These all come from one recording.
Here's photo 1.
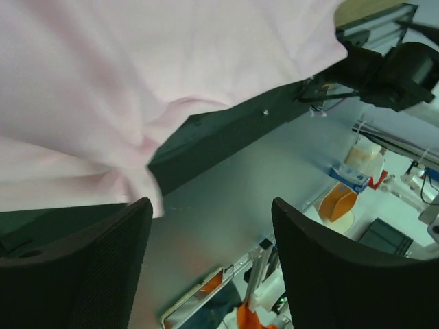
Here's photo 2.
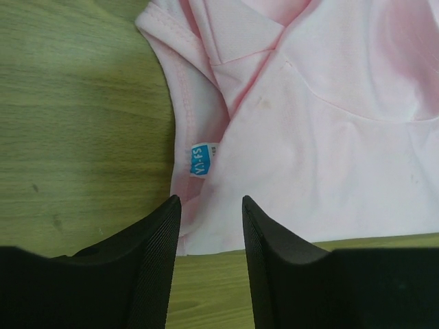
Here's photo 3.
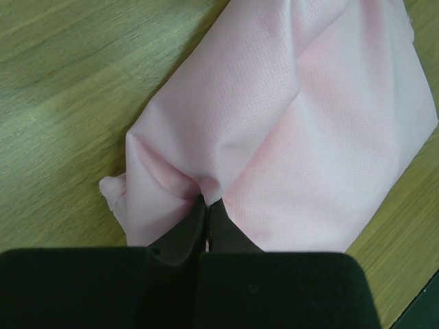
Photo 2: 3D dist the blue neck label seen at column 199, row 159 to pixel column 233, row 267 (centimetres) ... 10.6
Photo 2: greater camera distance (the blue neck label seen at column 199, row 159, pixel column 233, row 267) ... pixel column 233, row 267
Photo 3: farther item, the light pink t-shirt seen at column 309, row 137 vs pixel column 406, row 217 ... pixel column 406, row 217
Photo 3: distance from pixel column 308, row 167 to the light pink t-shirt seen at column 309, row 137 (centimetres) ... 1.9
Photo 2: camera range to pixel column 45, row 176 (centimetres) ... 15.8
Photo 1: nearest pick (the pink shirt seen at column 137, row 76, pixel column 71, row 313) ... pixel column 71, row 313
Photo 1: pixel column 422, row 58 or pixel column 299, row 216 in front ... pixel column 299, row 216
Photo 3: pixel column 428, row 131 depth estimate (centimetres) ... 22.4
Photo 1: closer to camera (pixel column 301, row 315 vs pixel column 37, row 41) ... pixel column 301, row 315
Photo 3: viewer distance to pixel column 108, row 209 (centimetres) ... 14.4
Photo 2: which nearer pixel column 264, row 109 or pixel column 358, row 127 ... pixel column 264, row 109
